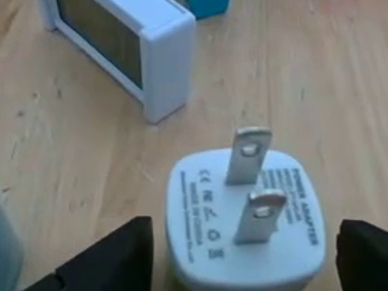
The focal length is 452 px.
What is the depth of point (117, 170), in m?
0.130
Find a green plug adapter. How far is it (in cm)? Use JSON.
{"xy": [244, 238], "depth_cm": 8.3}
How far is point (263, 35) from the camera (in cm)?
17.0
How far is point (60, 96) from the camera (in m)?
0.145
